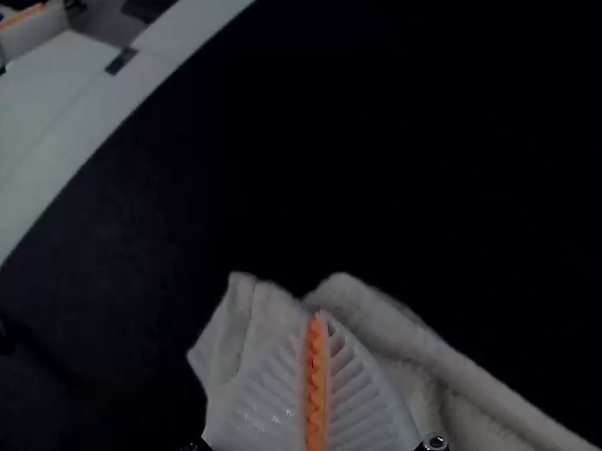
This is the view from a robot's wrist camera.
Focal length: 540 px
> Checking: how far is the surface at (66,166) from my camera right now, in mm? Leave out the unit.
533
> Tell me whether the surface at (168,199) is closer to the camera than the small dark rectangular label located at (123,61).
Yes
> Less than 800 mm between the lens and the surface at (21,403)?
Yes
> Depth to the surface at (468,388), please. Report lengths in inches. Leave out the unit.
9.6
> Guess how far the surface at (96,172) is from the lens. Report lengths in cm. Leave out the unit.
49.2
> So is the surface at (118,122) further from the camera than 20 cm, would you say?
Yes
